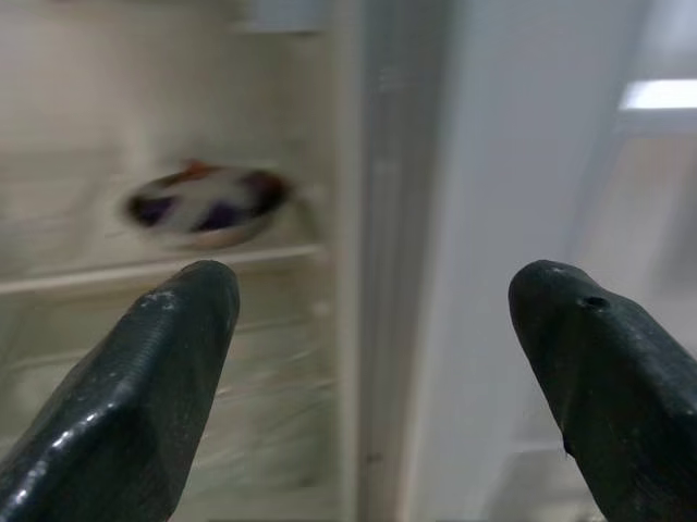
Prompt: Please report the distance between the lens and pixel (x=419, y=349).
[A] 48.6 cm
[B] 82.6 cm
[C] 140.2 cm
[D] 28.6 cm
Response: [D]

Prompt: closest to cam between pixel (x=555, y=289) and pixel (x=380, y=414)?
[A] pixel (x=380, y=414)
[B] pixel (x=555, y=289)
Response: [B]

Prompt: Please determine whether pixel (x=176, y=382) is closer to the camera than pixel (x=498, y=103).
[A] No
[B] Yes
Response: [B]

